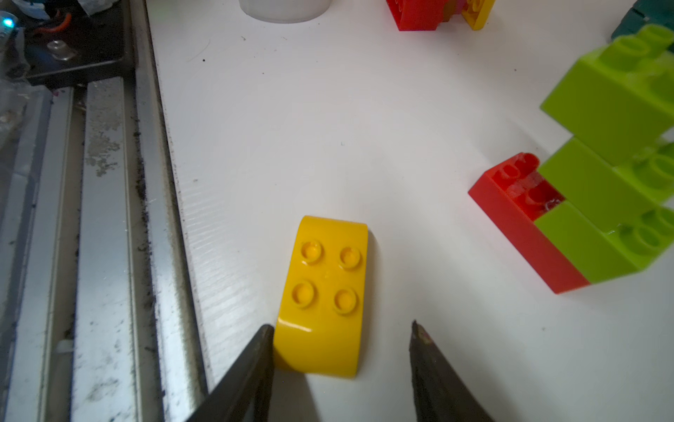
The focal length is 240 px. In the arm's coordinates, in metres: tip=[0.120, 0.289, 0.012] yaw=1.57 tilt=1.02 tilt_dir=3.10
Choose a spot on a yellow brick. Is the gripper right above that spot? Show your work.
Yellow brick: at (323, 292)
Where the gripper would land: (344, 341)
Offset right in the picture ≈ -0.009 m
Offset up in the picture ≈ 0.015 m
Picture right, in the arm's axes = (cos(yaw), sin(yaw)) = (cos(1.57), sin(1.57)) = (0.001, 1.000)
Picture up, in the arm's axes = (-sin(yaw), cos(yaw)) = (-1.000, 0.001)
Move = offset right × picture right + offset up × picture up = -0.009 × (0.001, 1.000) + 0.015 × (-1.000, 0.001) = (-0.015, -0.009) m
Target = tip + move = (0.120, 0.289) + (-0.015, -0.009) = (0.105, 0.280) m
Distance to move = √((-0.015)² + (-0.009)²) = 0.017 m
Lined up (within 0.02 m)? 0.017 < 0.02, so yes
